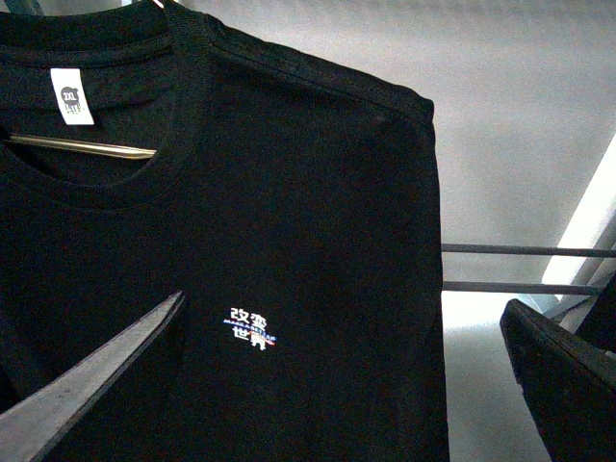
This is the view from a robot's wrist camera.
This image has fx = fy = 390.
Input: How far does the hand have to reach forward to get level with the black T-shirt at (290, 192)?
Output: Around 5.4 in
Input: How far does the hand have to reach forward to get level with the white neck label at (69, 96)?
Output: Around 6.3 in
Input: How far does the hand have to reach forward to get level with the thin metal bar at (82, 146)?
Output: Around 6.2 in
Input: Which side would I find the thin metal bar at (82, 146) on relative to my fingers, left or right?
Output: Left
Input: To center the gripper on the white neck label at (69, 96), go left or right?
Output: Left
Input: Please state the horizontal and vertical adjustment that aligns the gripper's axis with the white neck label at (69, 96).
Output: Left: 6.0 in, then up: 1.0 in
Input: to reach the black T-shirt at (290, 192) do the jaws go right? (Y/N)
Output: N
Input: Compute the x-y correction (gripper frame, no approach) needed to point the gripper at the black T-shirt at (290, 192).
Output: Left: 0.8 in, then down: 1.1 in
